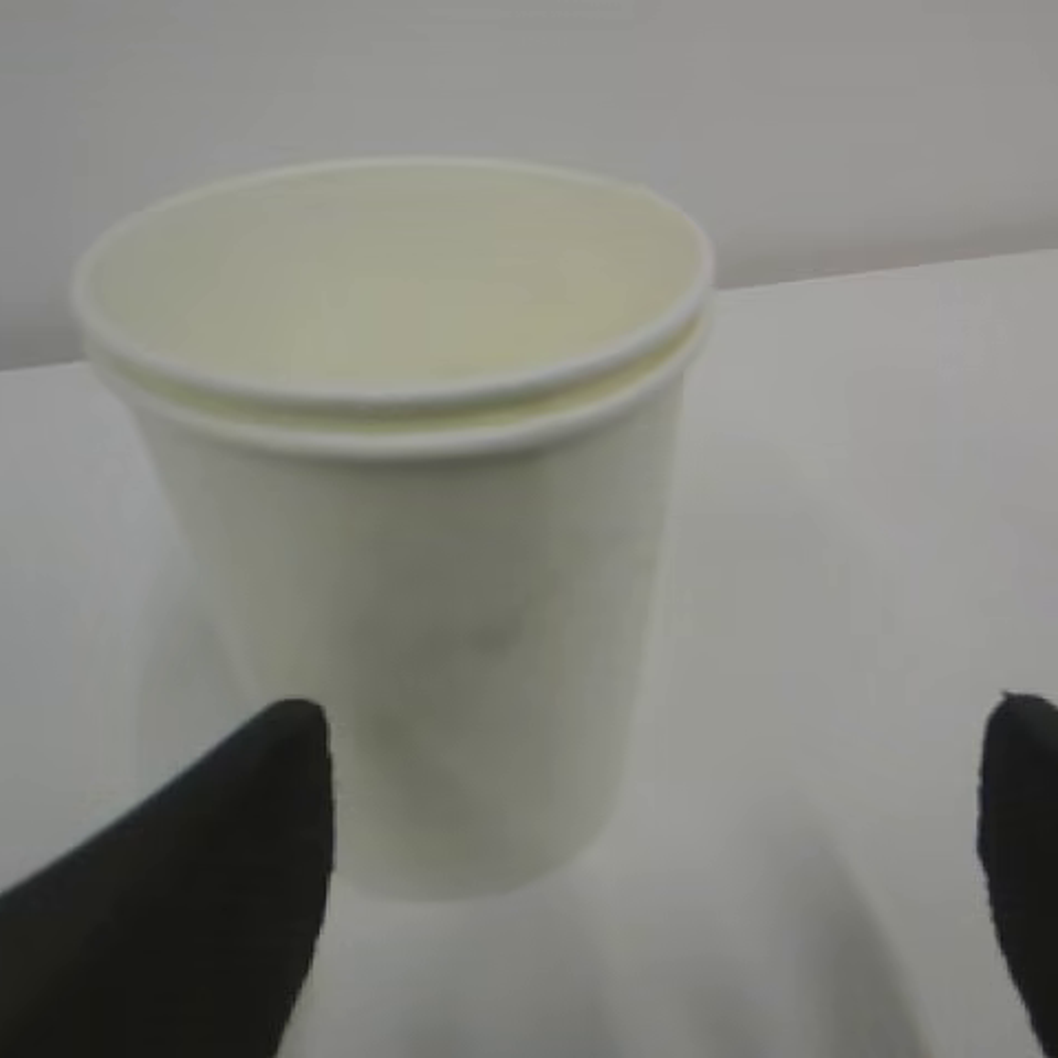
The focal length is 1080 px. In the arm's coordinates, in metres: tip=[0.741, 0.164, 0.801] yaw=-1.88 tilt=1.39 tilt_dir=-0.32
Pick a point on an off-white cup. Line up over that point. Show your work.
Off-white cup: pixel (364, 430)
Going straight down, the gripper lands at: (637, 1010)
Offset right in the picture: about -0.032 m
Offset up in the picture: about 0.007 m
Picture right, in the arm's axes = (cos(yaw), sin(yaw)) = (cos(-1.88), sin(-1.88)) = (-0.304, -0.953)
Picture up, in the arm's axes = (-sin(yaw), cos(yaw)) = (0.953, -0.304)
Move = offset right * picture right + offset up * picture up = -0.032 * (-0.304, -0.953) + 0.007 * (0.953, -0.304) = (0.016, 0.028) m
Target = tip + move = (0.741, 0.164) + (0.016, 0.028) = (0.757, 0.192) m
Distance to move = sqrt(0.016^2 + 0.028^2) = 0.032 m
Lined up already (within 0.02 m)? 0.032 >= 0.02, so no
